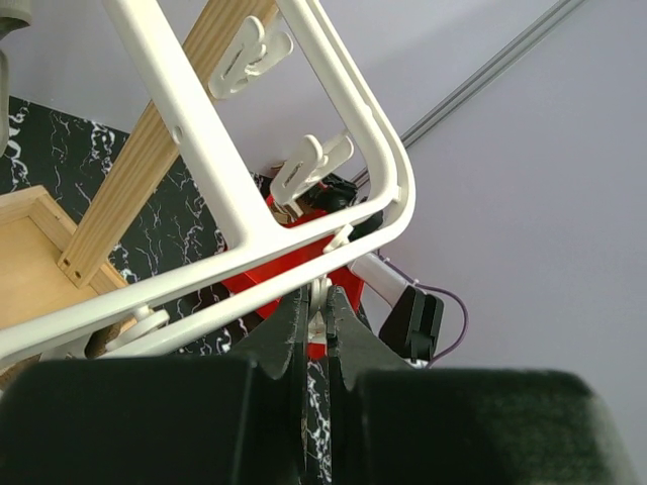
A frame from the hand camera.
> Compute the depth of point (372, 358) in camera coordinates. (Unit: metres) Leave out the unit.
0.08
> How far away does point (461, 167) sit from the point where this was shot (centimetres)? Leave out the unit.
96
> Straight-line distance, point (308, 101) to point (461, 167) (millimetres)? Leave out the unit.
402
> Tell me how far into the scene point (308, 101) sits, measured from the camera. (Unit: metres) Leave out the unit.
0.85
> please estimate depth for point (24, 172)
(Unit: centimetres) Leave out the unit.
58
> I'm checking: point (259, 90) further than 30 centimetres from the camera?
yes
